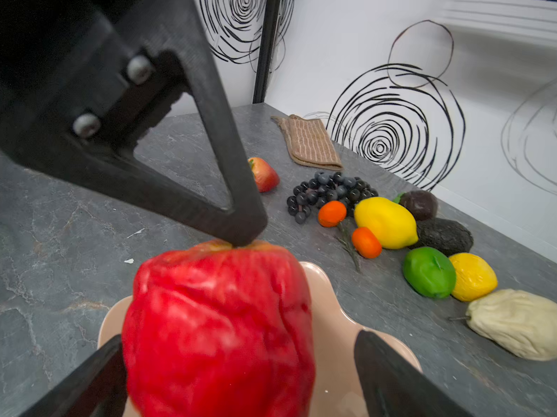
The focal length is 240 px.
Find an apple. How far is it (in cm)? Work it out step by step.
Location: (266, 176)
Edges: (259, 157), (270, 189)
Size in the image = √((270 - 259)² + (189 - 157)²) = 34 px
Actual size ≈ 5.5 cm
Distance = focal length × actual size / size in the image = 240 × 5.5 / 34 = 38.8 cm
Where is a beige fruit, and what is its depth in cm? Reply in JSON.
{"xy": [517, 318], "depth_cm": 25.0}
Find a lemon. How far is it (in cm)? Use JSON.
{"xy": [475, 275], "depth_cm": 29.4}
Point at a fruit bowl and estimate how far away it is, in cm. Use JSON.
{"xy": [339, 405], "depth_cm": 19.7}
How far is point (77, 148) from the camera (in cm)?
6.7
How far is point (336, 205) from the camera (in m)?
0.362
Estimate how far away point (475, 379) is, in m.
0.247
